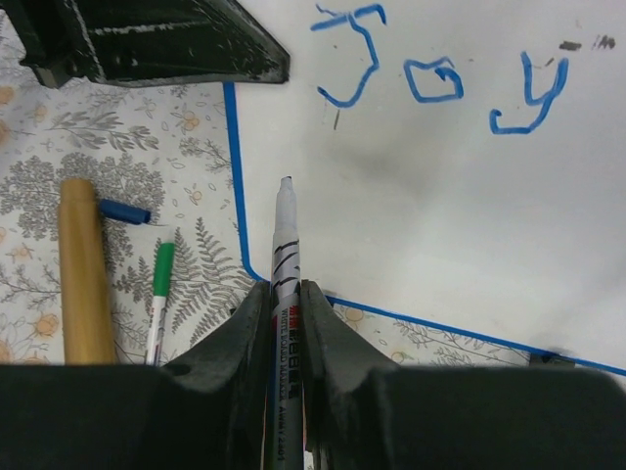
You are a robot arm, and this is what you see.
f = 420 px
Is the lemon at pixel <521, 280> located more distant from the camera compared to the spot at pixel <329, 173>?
not in this picture

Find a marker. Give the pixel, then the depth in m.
<284, 221>, 0.159 meters

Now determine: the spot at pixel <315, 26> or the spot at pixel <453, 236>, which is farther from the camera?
the spot at pixel <453, 236>

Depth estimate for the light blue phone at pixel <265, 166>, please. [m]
not visible

